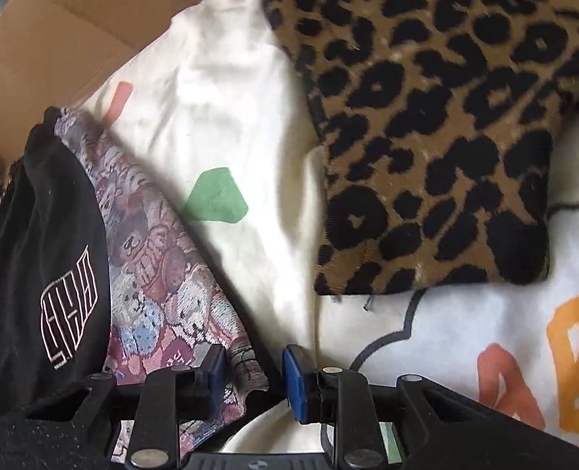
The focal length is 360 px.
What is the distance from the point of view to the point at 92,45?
0.415 meters

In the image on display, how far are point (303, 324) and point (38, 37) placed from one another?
0.547m

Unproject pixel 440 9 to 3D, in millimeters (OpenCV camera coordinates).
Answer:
(68, -100, 128)

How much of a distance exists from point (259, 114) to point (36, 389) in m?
0.278

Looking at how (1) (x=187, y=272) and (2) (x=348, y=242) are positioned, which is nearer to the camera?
(2) (x=348, y=242)

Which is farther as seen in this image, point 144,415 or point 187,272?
point 187,272

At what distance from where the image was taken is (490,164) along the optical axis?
0.118 metres

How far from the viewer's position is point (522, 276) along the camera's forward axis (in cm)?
10.9

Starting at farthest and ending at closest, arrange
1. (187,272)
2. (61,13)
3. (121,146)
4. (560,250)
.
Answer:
(61,13), (121,146), (187,272), (560,250)

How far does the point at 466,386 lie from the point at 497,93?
0.113 metres

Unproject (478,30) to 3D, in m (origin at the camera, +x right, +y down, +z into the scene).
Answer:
(0.081, -0.088, 0.122)

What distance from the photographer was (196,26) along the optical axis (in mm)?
316

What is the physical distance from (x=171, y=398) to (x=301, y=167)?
142mm

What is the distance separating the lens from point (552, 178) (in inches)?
4.75

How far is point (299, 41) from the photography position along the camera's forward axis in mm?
164

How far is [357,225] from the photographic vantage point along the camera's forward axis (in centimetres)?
15.0

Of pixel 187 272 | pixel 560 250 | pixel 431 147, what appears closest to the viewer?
pixel 560 250

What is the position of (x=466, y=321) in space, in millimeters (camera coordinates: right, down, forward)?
(66, 30, 122)

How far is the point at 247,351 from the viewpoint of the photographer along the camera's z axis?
151 millimetres

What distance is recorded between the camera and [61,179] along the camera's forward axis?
0.317 metres

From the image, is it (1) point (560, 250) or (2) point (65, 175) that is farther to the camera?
(2) point (65, 175)

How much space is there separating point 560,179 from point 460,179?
4.8cm

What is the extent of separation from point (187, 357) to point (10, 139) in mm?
738
